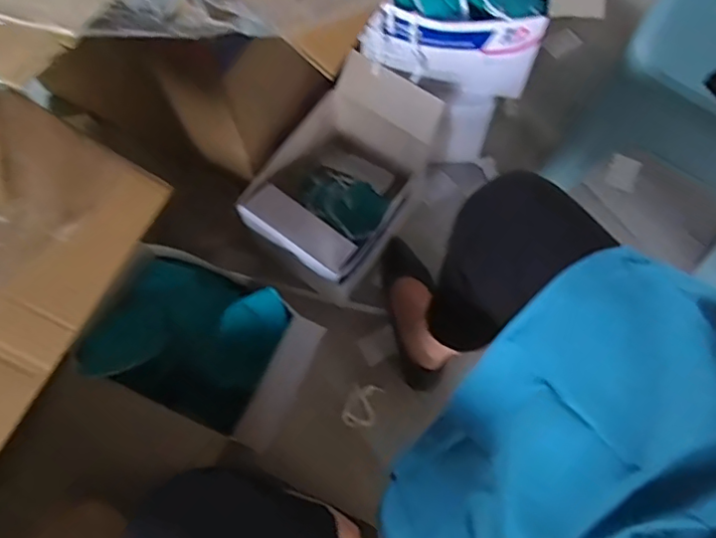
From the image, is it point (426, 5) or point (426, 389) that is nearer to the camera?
point (426, 5)

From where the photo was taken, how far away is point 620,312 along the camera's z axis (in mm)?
456

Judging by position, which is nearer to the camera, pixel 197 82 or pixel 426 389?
pixel 197 82

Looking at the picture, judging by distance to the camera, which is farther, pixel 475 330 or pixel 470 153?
pixel 470 153

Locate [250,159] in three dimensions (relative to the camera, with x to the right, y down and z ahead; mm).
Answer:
(-176, -178, 924)

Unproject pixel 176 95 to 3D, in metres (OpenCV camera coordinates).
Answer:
(-0.274, -0.261, 0.856)

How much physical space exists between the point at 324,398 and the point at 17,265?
1.840 ft

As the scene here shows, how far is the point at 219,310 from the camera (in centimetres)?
85.9

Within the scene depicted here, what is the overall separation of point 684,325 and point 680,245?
718 millimetres

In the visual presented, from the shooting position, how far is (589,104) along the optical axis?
1.198m

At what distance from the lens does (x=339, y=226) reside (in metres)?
1.036

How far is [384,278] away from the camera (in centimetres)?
100.6

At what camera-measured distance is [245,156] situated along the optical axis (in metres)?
0.923

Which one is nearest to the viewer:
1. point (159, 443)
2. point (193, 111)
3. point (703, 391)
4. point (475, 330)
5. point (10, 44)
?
point (703, 391)

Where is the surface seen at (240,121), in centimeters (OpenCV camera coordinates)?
(-17.5, -21.9, 84.5)

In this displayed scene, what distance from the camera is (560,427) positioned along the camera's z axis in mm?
466

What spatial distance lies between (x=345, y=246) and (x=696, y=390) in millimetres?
549

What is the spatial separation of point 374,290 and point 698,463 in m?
0.700

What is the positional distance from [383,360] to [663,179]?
63.4cm

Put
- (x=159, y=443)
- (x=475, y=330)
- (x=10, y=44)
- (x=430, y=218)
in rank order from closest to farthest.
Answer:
(x=10, y=44), (x=475, y=330), (x=159, y=443), (x=430, y=218)

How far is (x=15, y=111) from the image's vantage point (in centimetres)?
49.0

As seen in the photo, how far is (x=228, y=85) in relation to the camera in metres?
0.777

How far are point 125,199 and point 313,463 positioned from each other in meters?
0.556
